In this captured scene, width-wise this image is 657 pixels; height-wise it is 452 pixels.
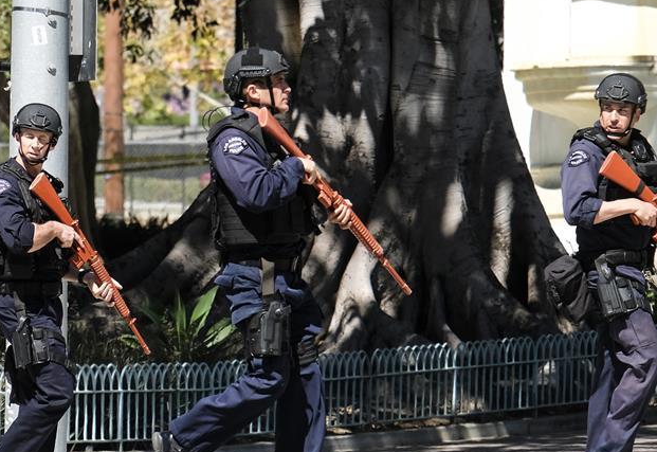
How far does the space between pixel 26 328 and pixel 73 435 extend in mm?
8274

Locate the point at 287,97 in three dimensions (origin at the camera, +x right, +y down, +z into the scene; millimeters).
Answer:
(-181, -561, 17064)

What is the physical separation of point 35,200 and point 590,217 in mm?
2467

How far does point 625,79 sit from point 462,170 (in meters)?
15.1

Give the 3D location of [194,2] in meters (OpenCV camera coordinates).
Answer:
(-1.96, -3.26, 56.83)

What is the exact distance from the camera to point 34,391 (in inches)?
678

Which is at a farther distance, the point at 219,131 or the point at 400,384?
the point at 400,384

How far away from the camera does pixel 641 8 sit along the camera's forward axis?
4881 cm

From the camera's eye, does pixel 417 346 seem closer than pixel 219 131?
No

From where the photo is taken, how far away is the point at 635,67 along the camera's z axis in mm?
47621

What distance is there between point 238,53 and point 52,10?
1.74 meters

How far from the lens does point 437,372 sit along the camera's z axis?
2817cm

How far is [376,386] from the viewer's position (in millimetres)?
27450

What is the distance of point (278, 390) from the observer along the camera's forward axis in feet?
54.3

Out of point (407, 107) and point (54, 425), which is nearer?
point (54, 425)

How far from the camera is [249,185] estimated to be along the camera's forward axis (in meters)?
16.2

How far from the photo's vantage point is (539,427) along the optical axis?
94.7ft

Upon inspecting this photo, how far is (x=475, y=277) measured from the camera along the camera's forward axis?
30.9 m

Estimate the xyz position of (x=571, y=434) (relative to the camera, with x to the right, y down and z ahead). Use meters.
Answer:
(1.78, 1.53, 28.52)

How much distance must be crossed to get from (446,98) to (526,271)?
201cm

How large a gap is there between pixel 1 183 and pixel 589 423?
2977 millimetres
